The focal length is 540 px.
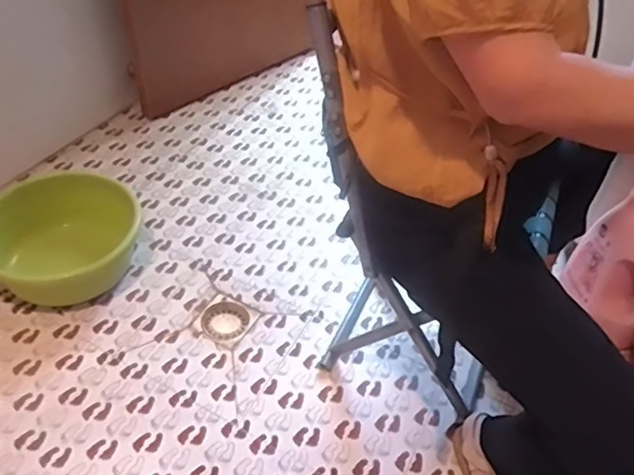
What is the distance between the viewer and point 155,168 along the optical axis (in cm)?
154.9

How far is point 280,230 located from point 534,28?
998mm

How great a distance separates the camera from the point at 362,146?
0.652 meters

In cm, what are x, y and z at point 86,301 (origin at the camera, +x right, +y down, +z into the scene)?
(-50.6, 14.0, 117.5)

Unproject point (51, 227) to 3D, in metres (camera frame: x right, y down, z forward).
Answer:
(-0.637, -0.025, 1.284)

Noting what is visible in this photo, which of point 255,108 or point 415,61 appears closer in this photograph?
point 415,61

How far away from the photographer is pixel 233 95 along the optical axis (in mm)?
1872

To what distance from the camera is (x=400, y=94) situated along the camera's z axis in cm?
60.5

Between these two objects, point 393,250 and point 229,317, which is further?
point 229,317

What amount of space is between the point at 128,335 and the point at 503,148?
86.1 centimetres

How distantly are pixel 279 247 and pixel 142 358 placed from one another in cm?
43.7

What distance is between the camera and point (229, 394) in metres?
1.051

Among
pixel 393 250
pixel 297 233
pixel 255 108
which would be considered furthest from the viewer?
pixel 255 108

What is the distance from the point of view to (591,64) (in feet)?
1.502

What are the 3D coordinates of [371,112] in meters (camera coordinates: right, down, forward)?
(0.064, -0.145, 0.631)

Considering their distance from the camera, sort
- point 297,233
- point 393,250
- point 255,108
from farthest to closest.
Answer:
point 255,108 > point 297,233 > point 393,250

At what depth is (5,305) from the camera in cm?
116.1

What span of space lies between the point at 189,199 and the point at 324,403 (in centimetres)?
69.9

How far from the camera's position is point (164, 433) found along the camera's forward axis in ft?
3.240

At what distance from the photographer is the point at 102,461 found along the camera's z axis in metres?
0.938

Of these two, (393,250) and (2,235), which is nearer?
(393,250)

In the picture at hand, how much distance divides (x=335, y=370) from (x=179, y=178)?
0.740 meters

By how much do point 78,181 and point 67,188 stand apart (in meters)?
0.032
